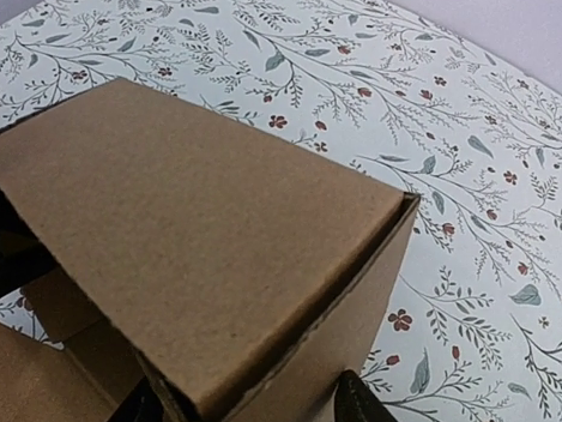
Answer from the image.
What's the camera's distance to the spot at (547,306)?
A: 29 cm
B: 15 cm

A: 29 cm

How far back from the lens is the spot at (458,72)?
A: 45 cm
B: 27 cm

A: 45 cm

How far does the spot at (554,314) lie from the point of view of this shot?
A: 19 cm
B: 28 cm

B: 28 cm

